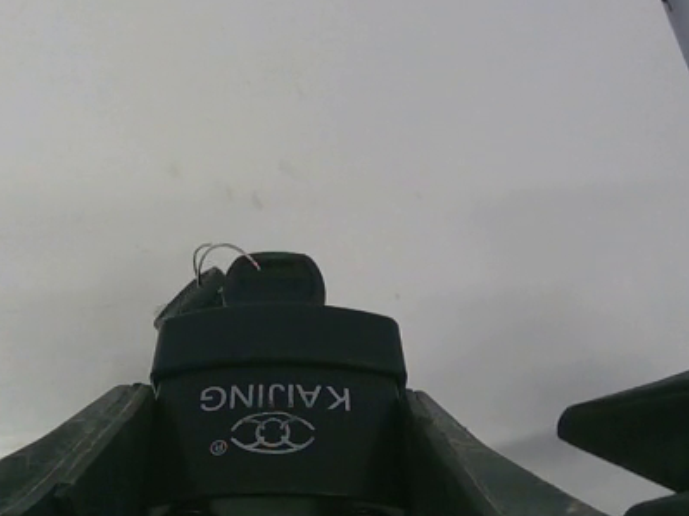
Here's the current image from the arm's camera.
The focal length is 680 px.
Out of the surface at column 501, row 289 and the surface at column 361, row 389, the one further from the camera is the surface at column 501, row 289.
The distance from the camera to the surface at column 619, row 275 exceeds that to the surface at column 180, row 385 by 14 inches.
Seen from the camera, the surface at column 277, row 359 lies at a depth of 5 inches.
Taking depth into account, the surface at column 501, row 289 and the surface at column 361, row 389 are 12 inches apart.
